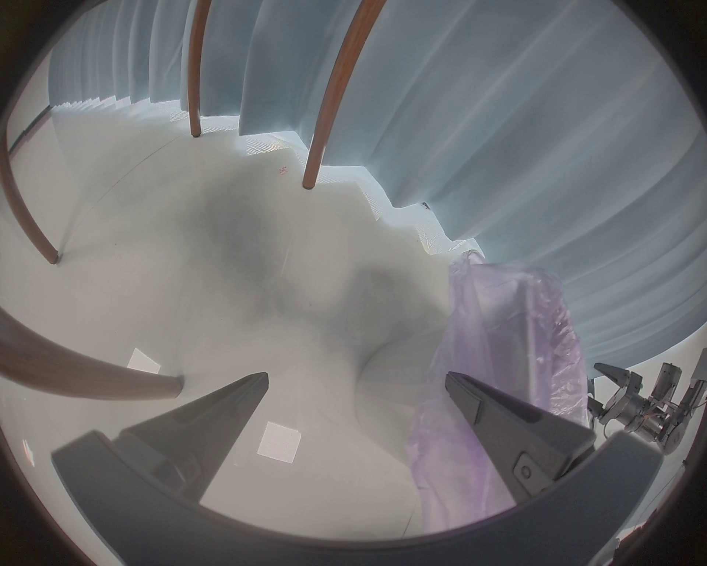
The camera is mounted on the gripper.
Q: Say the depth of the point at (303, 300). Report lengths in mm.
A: 288 mm.
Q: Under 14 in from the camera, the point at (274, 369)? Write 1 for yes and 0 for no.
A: 1
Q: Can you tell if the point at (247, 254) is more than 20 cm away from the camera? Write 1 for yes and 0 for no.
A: 1
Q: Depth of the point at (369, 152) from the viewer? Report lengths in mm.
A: 408 mm.
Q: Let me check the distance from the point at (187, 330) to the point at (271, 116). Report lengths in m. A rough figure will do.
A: 0.47 m.
